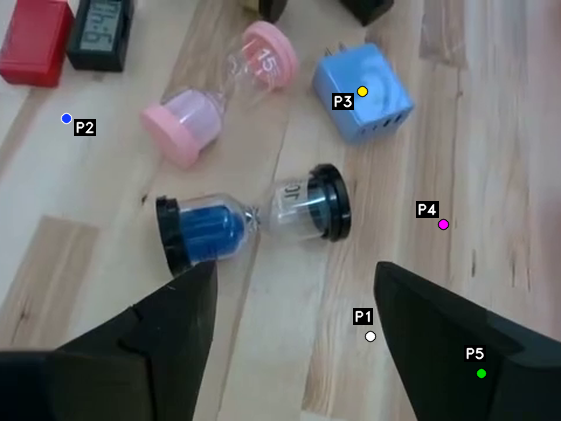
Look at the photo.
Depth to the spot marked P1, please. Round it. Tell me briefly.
Depth: 23 cm.

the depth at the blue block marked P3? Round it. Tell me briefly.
Looks like 25 cm.

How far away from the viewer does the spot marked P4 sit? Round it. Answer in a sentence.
Its depth is about 26 cm.

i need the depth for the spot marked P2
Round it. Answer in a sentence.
It's roughly 25 cm from the lens.

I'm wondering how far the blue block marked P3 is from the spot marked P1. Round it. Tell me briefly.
15 cm or so.

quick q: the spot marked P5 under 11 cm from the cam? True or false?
true

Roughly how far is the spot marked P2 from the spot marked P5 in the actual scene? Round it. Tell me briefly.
27 cm or so.

